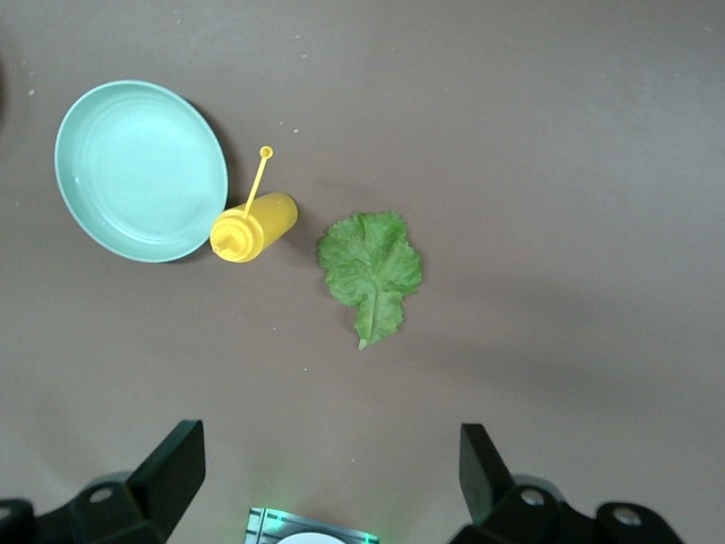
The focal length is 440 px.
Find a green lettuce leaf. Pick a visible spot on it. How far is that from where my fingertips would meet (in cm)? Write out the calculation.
Where the fingertips would meet: pixel (336, 433), depth ≈ 16.4 cm
Green lettuce leaf: pixel (366, 255), depth ≈ 51.1 cm
Forward = object depth − fingertip depth = 51.1 − 16.4 = 34.7 cm
Right of the fingertips ≈ 1.2 cm
Down from the fingertips ≈ -8.1 cm
Straight-line distance = √(forward² + right² + down²) = √(34.7² + 1.2² + (-8.1)²) = 35.7 cm
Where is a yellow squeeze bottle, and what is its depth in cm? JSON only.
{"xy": [245, 229], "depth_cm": 36.7}
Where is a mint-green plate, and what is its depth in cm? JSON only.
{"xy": [139, 159], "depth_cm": 50.3}
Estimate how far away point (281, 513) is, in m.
0.643
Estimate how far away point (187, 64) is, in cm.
47.5
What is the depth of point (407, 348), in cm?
55.2
